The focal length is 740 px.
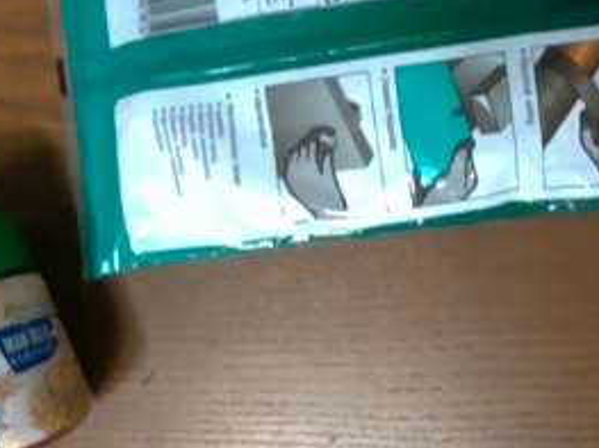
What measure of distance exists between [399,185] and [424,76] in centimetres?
3.9

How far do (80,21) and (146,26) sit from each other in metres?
0.03

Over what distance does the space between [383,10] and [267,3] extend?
0.141 ft

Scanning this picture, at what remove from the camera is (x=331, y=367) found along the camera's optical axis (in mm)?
289

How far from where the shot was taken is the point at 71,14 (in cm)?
29.6

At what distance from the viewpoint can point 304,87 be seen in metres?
0.27

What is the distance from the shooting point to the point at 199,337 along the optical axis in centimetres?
30.1

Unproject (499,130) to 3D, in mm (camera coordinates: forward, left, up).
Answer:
(252, -70, 33)

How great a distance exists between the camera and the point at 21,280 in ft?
0.90

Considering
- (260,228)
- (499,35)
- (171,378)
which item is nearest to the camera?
(499,35)

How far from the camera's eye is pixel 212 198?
0.913 feet

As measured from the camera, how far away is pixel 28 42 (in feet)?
1.02

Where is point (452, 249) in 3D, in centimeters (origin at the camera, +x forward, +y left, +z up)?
(27.7, -5.8, -0.9)

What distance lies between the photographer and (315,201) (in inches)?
10.60

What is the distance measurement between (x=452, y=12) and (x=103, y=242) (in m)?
0.16

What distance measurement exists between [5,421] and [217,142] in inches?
4.71

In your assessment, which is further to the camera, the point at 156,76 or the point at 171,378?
the point at 171,378

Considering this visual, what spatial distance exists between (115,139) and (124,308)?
2.71 inches

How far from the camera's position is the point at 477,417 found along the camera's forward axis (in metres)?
0.28

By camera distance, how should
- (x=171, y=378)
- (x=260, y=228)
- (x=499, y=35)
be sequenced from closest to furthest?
1. (x=499, y=35)
2. (x=260, y=228)
3. (x=171, y=378)

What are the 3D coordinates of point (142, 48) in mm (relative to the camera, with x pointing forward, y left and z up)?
(285, 59, 66)

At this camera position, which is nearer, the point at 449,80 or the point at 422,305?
the point at 449,80
